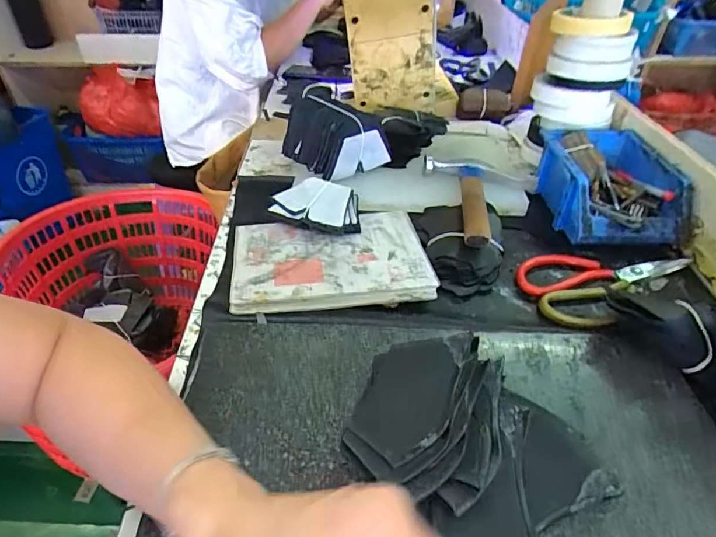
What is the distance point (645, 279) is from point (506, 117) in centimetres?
37.5

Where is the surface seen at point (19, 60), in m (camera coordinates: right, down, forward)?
(-1.388, -0.851, 1.813)

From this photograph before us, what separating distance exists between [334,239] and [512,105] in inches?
19.27

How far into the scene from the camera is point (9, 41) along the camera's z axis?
1.815 meters

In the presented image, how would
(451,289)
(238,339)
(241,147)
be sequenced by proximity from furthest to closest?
(241,147)
(451,289)
(238,339)

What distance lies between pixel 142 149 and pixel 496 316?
1.727 metres

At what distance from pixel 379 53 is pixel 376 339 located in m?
0.477

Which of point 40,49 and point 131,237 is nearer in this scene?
point 131,237

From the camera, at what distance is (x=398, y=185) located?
1.987 feet

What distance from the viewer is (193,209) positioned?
43.72 inches

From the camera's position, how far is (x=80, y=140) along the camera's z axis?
1.779m

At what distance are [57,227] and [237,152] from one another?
1.555 feet

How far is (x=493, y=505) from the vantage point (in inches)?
11.12

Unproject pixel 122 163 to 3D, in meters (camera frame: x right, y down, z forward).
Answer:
(-0.942, -0.419, 1.802)

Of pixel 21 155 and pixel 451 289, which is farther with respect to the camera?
pixel 21 155

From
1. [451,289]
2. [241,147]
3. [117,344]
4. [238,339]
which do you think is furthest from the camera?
[241,147]

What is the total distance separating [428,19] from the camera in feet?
2.213

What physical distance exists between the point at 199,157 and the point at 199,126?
8.6 cm

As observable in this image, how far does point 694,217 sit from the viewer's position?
522mm

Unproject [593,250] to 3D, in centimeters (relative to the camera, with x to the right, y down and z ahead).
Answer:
(26.3, -2.0, 54.8)

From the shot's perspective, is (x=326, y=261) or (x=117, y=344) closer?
(x=117, y=344)

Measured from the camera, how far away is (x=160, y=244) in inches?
44.31

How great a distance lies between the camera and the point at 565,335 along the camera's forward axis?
1.408 feet
